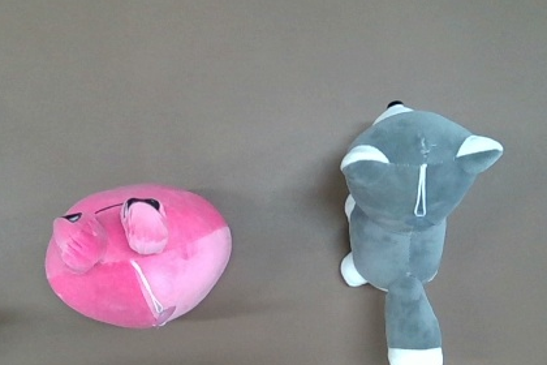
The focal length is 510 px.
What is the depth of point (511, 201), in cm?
58.9
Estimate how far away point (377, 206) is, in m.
0.468
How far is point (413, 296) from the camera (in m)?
0.503
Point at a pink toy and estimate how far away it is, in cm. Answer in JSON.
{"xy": [138, 253], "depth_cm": 44.6}
